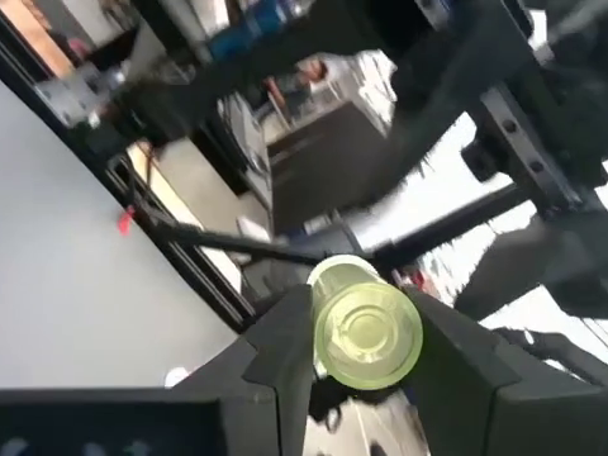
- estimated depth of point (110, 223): 50.4 centimetres
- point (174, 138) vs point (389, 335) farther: point (174, 138)
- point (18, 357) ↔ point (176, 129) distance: 29.1 centimetres
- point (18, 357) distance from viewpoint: 31.1 centimetres
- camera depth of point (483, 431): 5.9 centimetres
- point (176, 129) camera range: 49.9 centimetres
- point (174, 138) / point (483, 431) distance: 50.3 centimetres
